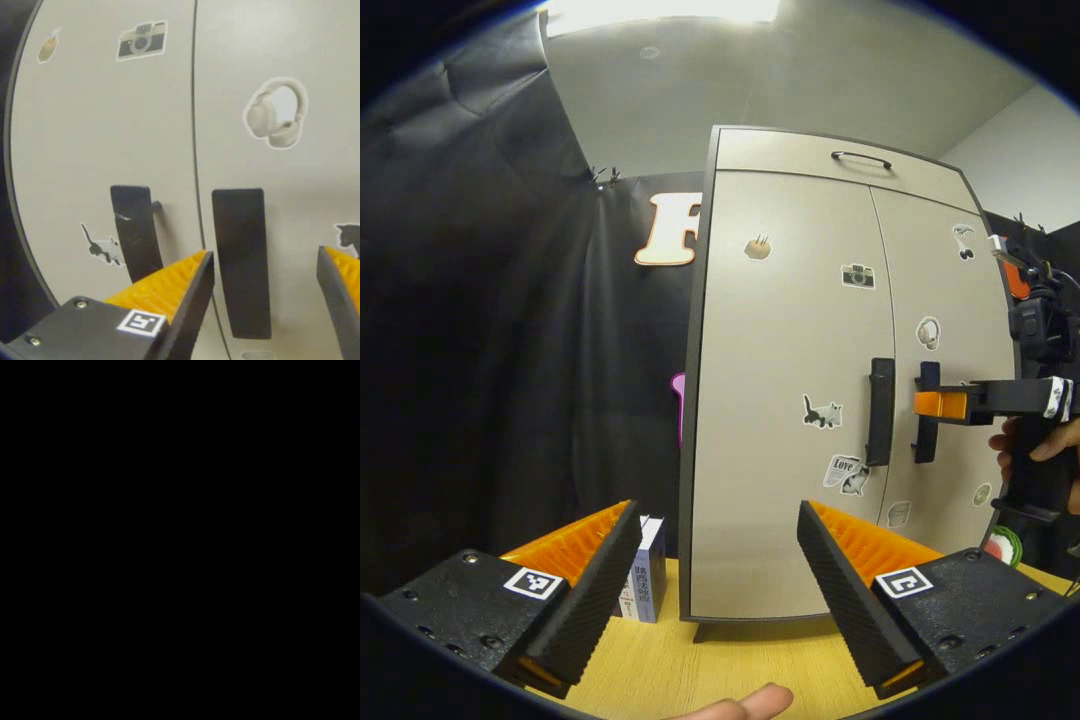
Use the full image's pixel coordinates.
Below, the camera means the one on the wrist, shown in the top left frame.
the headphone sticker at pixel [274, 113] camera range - 15.8 cm.
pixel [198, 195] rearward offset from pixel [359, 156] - 5.2 cm.
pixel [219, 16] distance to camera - 16.1 cm.
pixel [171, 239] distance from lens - 20.8 cm.
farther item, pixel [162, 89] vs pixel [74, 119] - Pixel [74, 119].
